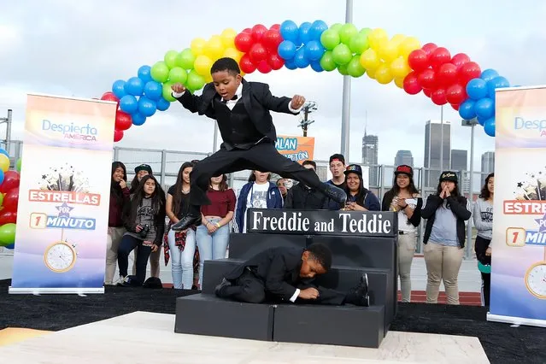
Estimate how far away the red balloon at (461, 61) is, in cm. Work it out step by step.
Edge pixels: (453, 63), (467, 54)
True size ≈ 18.8 cm
Size in the image = √((467 − 453)² + (63 − 54)²) = 17 px
Focal length ≈ 550 px
Depth = focal length × true size / size in the image = 550 × 18.8 / 17 = 608.2 cm
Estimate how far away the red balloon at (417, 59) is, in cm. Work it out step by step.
Edge pixels: (418, 49), (418, 71)
True size ≈ 25.2 cm
Size in the image = 71 − 49 = 22 px
Depth = focal length × true size / size in the image = 550 × 25.2 / 22 = 630.0 cm
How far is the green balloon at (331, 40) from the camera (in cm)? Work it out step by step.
Edge pixels: (331, 27), (331, 50)
True size ≈ 26.7 cm
Size in the image = 50 − 27 = 23 px
Depth = focal length × true size / size in the image = 550 × 26.7 / 23 = 638.5 cm
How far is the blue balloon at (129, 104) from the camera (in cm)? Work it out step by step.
Edge pixels: (128, 94), (128, 113)
True size ≈ 24.4 cm
Size in the image = 113 − 94 = 19 px
Depth = focal length × true size / size in the image = 550 × 24.4 / 19 = 706.3 cm
